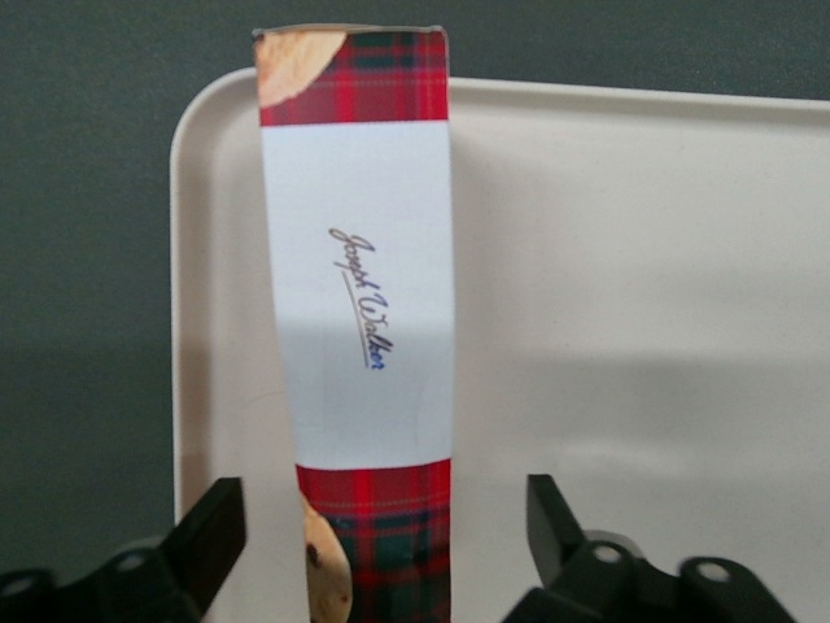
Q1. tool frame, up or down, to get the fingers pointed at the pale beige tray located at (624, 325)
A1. Up

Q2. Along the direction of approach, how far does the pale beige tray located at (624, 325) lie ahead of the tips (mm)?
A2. 35 mm

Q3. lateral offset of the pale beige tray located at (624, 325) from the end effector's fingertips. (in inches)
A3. Right by 3.6 in

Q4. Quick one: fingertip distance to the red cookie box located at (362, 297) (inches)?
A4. 3.1 in

